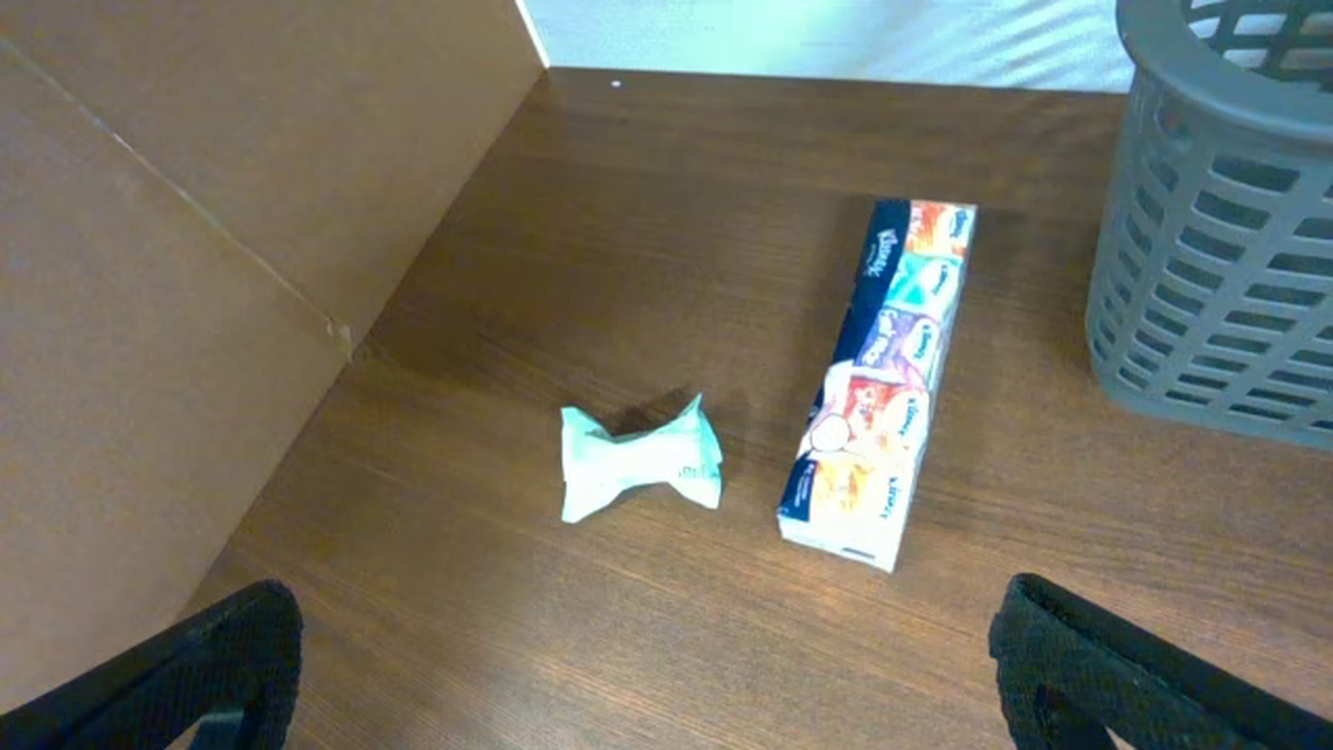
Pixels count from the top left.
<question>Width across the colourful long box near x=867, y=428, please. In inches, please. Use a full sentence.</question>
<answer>In reality, the colourful long box near x=867, y=428 is 2.6 inches wide.</answer>
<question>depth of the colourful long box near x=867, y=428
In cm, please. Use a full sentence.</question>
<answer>From where the picture was taken, the colourful long box near x=867, y=428 is about 42.4 centimetres away.</answer>
